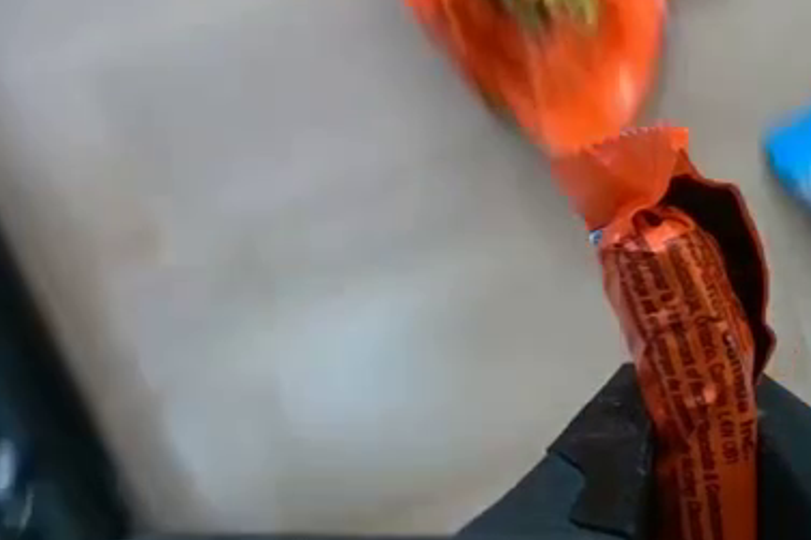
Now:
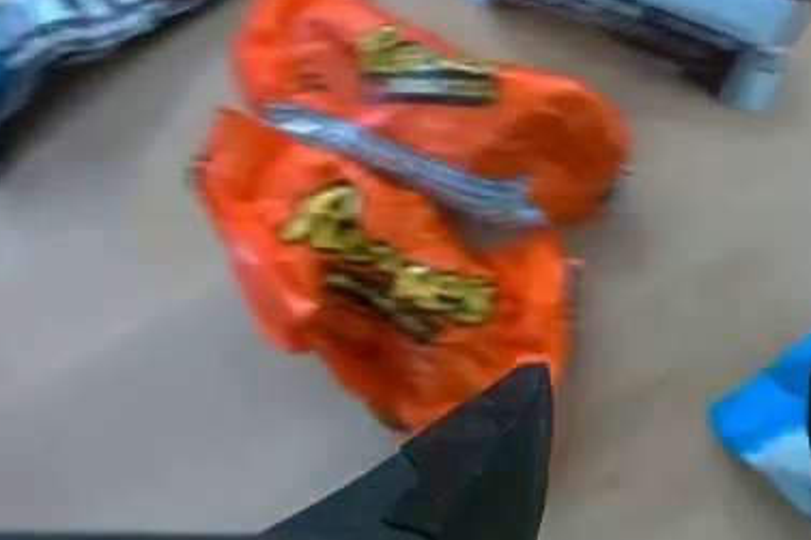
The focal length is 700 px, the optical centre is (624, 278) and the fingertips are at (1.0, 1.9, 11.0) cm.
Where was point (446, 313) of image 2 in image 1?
[560, 10]
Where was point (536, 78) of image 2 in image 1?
out of view
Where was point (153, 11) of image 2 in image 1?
out of view
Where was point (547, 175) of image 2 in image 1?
out of view
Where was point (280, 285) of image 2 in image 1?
out of view
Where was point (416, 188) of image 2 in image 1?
out of view
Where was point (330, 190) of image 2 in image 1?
out of view
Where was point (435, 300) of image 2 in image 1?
out of view
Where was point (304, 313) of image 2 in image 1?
out of view
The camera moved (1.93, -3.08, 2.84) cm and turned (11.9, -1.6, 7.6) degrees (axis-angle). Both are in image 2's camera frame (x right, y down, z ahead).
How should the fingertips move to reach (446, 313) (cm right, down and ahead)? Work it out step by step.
In image 1: (560, 10)
Lens distortion: small
Corrected for the turn = (560, 10) rotated by (-11.9, 1.6, -7.6) degrees = (559, 175)
Shift in y = 175 - 313 = -138 px
Pixels from centre = 175 - 278 = -103 px
Depth = (focal length * move down - pixels from centre * move ahead) / shift = (700 * (-3.08) - (-103) * 2.84) / (-138) = (-2156 - (-292.52)) / (-138) = -1863.48 / (-138) = 13.5 cm
Right of the camera = (x - centre x) * depth / focal length = (446 - 624) * 13.5 / 700 = -3.4 cm
Down from the camera = (y - centre y) * depth / focal length = (313 - 278) * 13.5 / 700 = 0.7 cm
From the fingertips = (right, down, depth) - fingertips = (-3.4, 0.7, 13.5) - (1.0, 1.9, 11.0) = (-4.4, -1.2, 2.5) cm
Between the fingers? no
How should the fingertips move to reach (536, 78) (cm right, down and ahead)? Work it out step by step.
In image 1: out of view, so can't triangulate
Depth by eye ≈ 13.5 cm
Right of the camera = (x - centre x) * depth / focal length = (536 - 624) * 13.5 / 700 = -1.7 cm
Down from the camera = (y - centre y) * depth / focal length = (78 - 278) * 13.5 / 700 = -3.9 cm
From the fingertips = (right, down, depth) - fingertips = (-1.7, -3.9, 13.5) - (1.0, 1.9, 11.0) = (-2.7, -5.8, 2.5) cm
Between the fingers? no
